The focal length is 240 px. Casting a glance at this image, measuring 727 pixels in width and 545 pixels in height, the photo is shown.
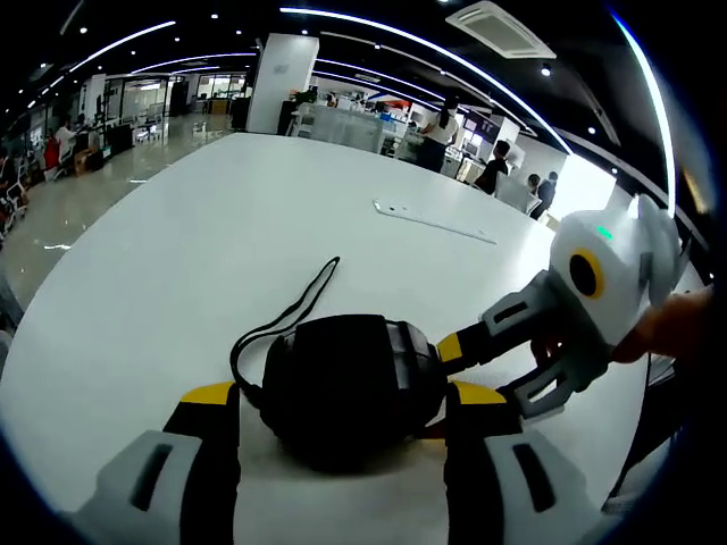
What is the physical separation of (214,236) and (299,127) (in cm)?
281.0

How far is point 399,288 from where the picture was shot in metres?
0.252

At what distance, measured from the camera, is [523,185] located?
128.6 centimetres

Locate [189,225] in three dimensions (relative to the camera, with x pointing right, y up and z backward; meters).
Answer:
(-0.199, 0.061, -0.240)

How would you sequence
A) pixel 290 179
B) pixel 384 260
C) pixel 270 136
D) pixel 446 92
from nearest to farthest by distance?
pixel 384 260 → pixel 290 179 → pixel 270 136 → pixel 446 92

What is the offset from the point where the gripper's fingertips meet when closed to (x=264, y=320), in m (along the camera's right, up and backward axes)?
(-0.073, 0.023, -0.062)

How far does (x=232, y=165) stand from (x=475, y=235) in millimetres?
538

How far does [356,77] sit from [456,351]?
6.987m

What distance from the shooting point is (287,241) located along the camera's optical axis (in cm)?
26.5

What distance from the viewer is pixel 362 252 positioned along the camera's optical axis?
28.7 centimetres

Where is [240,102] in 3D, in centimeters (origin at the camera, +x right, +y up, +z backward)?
(-253.9, 391.9, -395.2)

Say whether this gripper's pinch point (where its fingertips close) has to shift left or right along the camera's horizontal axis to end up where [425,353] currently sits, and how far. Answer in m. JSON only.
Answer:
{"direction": "right", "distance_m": 0.025}

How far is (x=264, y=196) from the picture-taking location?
1.102ft

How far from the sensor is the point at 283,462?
0.103m

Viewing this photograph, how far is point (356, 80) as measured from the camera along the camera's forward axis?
4783 mm

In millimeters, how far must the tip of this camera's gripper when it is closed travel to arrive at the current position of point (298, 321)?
86

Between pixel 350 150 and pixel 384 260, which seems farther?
pixel 350 150

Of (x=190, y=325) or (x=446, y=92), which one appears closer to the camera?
(x=190, y=325)

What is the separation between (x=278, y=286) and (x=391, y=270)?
0.129 metres

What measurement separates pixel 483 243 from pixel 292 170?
16.86 inches

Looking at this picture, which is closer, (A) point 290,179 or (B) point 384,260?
(B) point 384,260

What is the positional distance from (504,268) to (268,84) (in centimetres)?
558.5

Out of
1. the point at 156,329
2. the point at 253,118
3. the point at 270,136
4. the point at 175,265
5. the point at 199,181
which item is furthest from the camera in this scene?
the point at 253,118

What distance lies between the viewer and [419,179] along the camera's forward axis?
27.71 inches

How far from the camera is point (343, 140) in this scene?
138.1cm

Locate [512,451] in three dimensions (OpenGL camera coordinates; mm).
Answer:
(51, -56, -47)

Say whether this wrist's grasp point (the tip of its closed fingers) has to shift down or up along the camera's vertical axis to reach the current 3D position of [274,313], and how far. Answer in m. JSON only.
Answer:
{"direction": "up", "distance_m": 0.028}
